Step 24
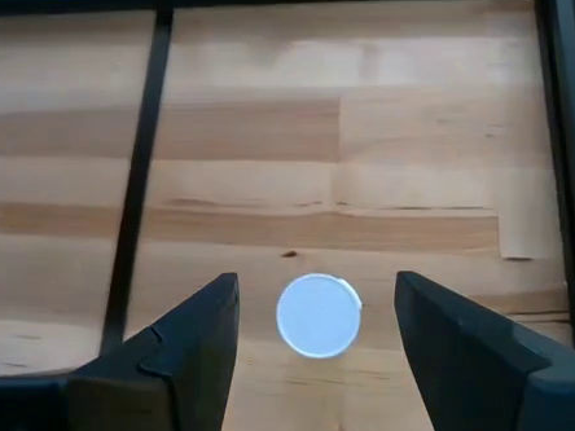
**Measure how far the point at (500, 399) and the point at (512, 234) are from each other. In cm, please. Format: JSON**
{"estimate_cm": 15.0}

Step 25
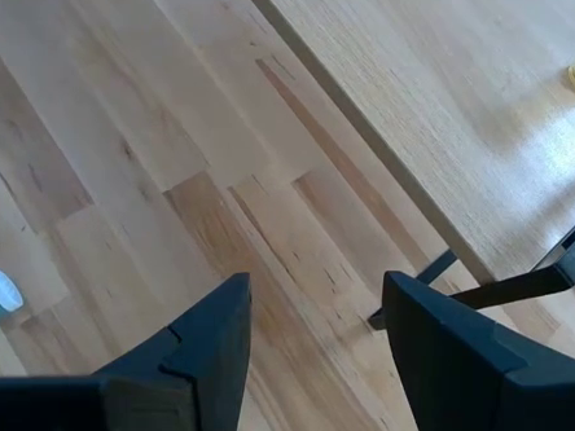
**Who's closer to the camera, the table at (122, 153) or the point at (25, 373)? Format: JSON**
{"estimate": "point at (25, 373)"}

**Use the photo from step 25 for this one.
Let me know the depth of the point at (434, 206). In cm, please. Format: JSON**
{"estimate_cm": 19.4}

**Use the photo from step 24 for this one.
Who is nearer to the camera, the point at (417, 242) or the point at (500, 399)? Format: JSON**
{"estimate": "point at (500, 399)"}

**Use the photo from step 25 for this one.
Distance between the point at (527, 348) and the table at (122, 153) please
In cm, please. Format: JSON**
{"estimate_cm": 31.0}

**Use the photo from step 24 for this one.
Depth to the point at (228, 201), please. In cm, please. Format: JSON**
{"estimate_cm": 21.5}

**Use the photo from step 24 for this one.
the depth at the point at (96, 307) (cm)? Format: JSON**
{"estimate_cm": 20.7}

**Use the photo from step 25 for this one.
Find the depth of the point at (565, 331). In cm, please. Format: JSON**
{"estimate_cm": 36.2}

